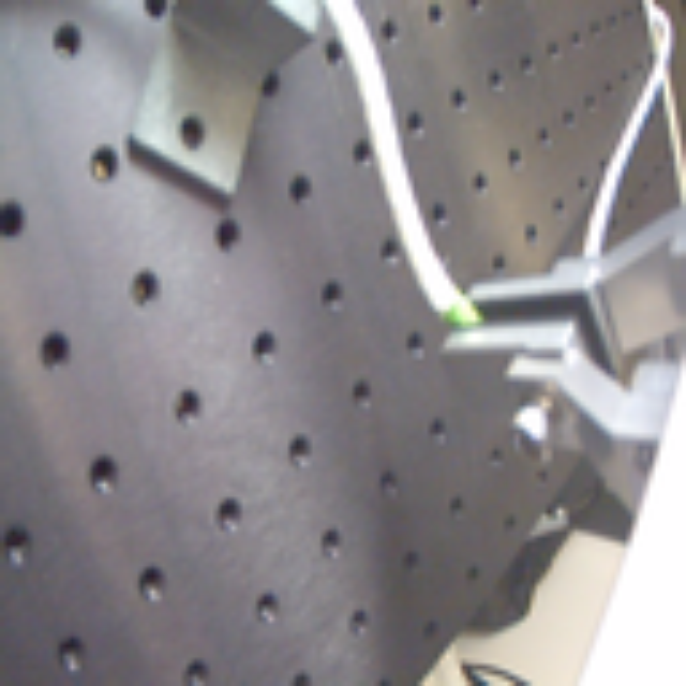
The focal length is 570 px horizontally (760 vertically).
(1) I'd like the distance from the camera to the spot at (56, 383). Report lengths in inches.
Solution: approx. 4.7in
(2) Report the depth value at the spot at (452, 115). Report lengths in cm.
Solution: approx. 19.5cm
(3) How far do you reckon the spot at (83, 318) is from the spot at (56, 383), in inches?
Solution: approx. 0.5in
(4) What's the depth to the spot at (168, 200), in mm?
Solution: approx. 135mm
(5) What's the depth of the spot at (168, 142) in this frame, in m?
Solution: approx. 0.130m
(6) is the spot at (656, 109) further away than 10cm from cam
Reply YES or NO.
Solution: YES
